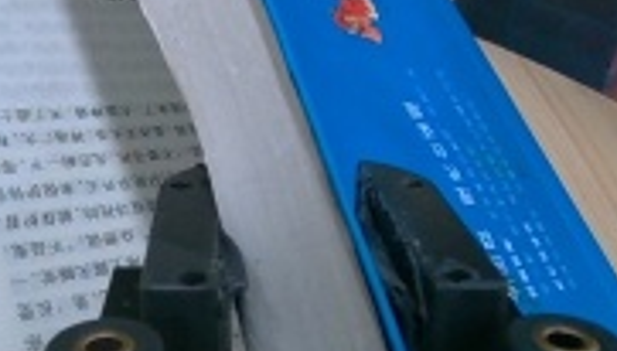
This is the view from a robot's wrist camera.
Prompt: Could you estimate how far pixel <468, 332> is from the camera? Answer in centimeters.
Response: Around 7.8 centimeters.

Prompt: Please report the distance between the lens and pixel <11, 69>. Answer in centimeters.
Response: Around 18.5 centimeters.

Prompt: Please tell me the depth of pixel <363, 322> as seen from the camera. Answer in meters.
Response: Around 0.088 meters.

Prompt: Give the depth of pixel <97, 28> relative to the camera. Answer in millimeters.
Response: Around 205 millimeters.

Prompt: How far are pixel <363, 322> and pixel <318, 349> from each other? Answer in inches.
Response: Around 0.3 inches.

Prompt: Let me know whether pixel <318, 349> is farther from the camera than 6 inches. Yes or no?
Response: No.

